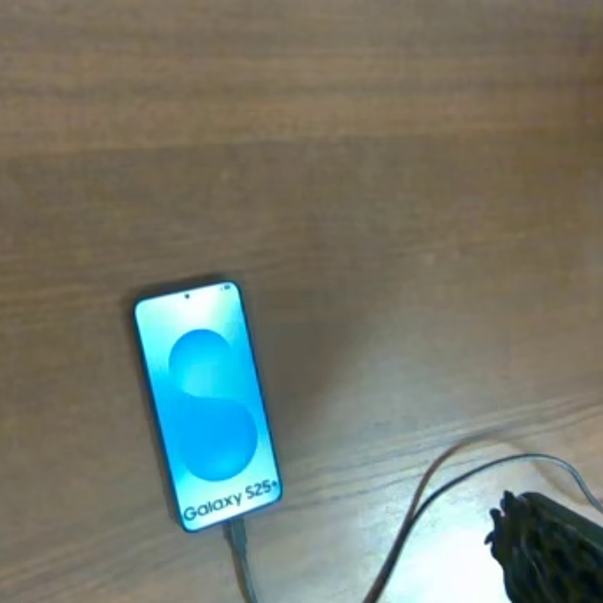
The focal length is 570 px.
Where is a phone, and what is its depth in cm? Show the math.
Location: (193, 330)
Endpoints: (184, 291), (232, 517)
Size in the image = √((232 - 184)² + (517 - 291)²) = 231 px
Actual size ≈ 15.6 cm
Distance from the camera = focal length · actual size / size in the image = 570 · 15.6 / 231 = 38.5 cm
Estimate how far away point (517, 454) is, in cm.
49.2
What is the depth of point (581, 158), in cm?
53.3
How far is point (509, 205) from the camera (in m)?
0.50
